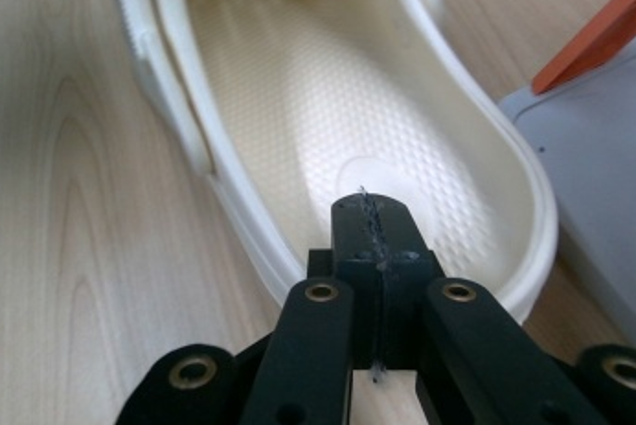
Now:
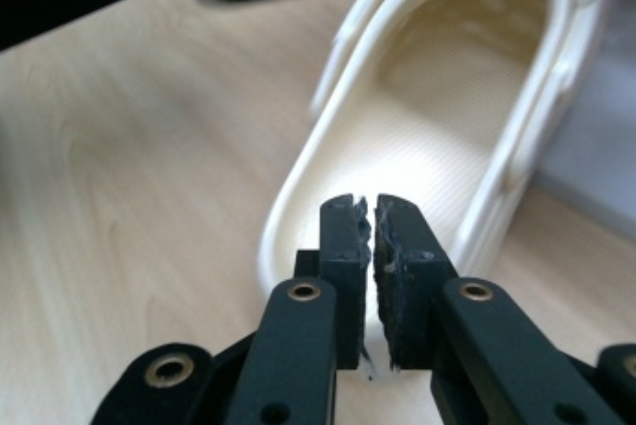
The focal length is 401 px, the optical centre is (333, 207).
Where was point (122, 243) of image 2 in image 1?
[85, 317]
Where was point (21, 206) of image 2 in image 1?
out of view
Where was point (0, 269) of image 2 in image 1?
out of view
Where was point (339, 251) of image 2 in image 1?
on the gripper
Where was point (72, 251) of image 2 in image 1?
[23, 303]
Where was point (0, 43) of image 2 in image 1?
out of view
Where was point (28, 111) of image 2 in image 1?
[28, 45]
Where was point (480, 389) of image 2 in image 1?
on the gripper
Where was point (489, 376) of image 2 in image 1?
on the gripper
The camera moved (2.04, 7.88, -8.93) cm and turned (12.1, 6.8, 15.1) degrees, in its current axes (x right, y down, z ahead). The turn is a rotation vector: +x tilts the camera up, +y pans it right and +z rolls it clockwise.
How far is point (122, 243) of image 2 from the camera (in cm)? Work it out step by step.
Same point in image 1: (85, 317)
Lens distortion: small
With the camera's turn undone = (85, 317) rotated by (-12.1, -6.8, -15.1) degrees = (39, 513)
Shift in y = 513 − 243 = 270 px
Pixels from centre = 513 − 207 = 306 px
Depth = (focal length × move down − pixels from centre × move ahead) ÷ shift = (401 × 7.88 − 306 × (-8.93)) ÷ 270 = (3159.88 − (-2732.58)) ÷ 270 = 5892.46 ÷ 270 = 21.8 cm
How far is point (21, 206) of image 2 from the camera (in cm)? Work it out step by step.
Same point in image 1: out of view, so can't triangulate
Estimated depth ≈ 24.4 cm
